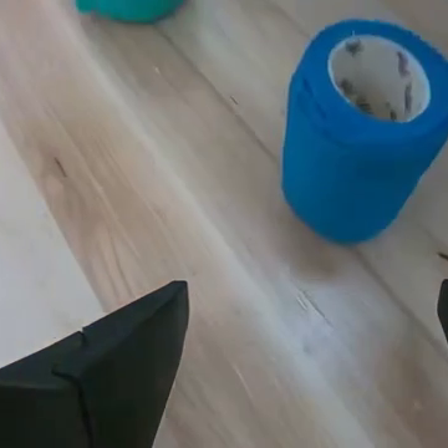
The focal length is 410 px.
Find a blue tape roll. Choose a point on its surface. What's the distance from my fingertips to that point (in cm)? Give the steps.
Where the fingertips would meet: at (316, 296), depth ≈ 10.9 cm
Blue tape roll: at (359, 156), depth ≈ 10.0 cm
Forward = object depth − fingertip depth = 10.0 − 10.9 = -0.9 cm
Right of the fingertips ≈ 1.0 cm
Down from the fingertips ≈ -3.6 cm
Total distance = √(forward² + right² + down²) = √((-0.9)² + 1.0² + (-3.6)²) = 3.8 cm
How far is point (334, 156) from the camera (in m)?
0.10
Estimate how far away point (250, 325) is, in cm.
12.8
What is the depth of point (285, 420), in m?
0.12
